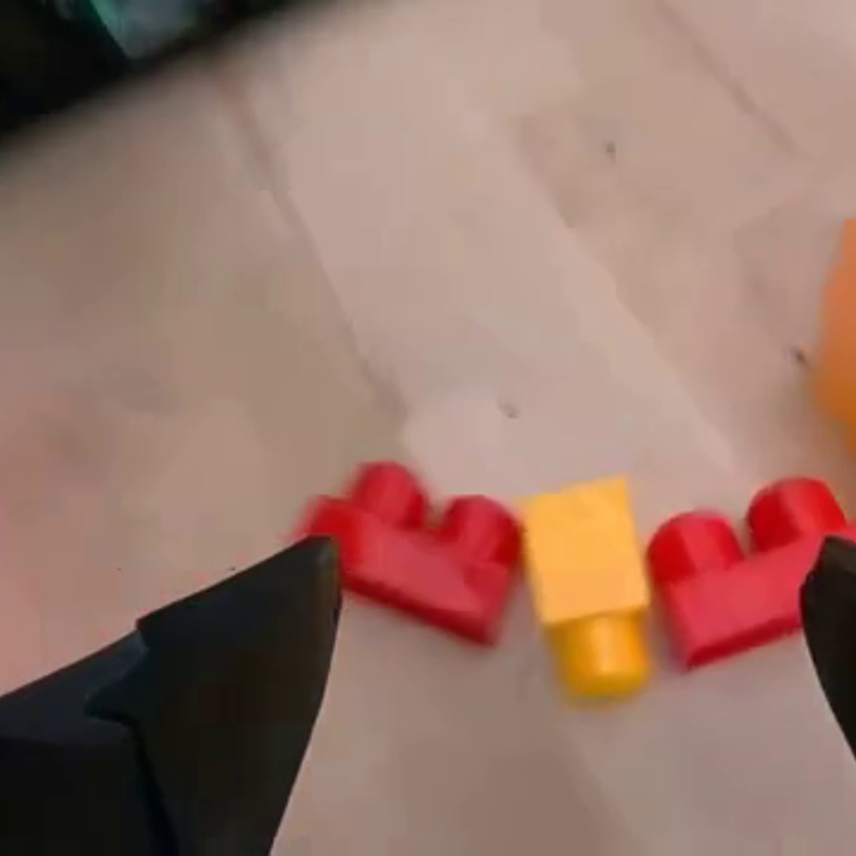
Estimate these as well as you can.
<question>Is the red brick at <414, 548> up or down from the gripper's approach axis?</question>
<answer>down</answer>
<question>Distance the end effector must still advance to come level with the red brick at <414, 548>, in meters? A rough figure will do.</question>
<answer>roughly 0.13 meters</answer>
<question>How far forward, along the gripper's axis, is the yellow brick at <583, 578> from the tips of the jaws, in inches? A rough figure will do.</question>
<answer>roughly 4 inches</answer>
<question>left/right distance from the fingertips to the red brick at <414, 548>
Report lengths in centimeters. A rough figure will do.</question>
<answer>left by 4 centimeters</answer>
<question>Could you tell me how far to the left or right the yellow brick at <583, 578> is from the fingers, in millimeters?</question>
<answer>right by 14 millimeters</answer>
